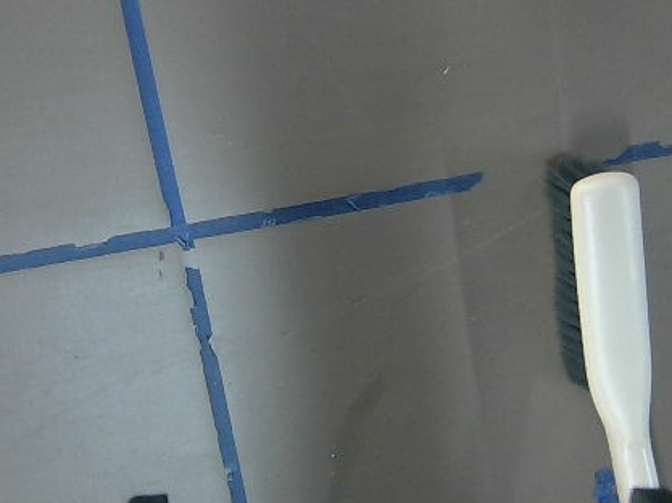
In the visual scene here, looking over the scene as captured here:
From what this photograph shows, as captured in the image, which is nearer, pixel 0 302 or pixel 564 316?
pixel 0 302

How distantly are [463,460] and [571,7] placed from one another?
0.296 meters

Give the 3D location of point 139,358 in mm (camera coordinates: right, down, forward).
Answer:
(-123, 67, 473)

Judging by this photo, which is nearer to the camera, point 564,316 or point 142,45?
point 142,45

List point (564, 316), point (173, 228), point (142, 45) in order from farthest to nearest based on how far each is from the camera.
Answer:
point (564, 316)
point (173, 228)
point (142, 45)

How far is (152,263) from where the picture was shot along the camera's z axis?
0.458 meters

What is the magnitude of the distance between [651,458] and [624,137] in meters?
0.202

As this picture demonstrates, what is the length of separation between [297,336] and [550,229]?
0.172 meters

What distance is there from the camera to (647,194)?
0.470m

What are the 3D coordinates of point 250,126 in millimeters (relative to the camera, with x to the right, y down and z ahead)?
(-50, -73, 441)

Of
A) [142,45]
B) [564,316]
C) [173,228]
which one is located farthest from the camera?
[564,316]

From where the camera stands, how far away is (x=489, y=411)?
1.641ft

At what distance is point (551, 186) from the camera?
0.464 meters

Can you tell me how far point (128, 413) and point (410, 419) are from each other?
0.181m

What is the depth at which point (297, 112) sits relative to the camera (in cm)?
44.1

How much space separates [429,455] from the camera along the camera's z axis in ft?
1.657

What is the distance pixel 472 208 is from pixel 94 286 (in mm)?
236

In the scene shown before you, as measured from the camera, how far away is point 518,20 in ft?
1.431

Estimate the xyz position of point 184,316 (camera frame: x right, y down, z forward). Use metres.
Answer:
(-0.094, 0.040, 0.469)

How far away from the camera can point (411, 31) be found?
0.434 meters

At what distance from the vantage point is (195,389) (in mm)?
481

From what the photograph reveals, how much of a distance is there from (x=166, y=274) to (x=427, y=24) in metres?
0.215

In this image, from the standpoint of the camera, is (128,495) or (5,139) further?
(128,495)
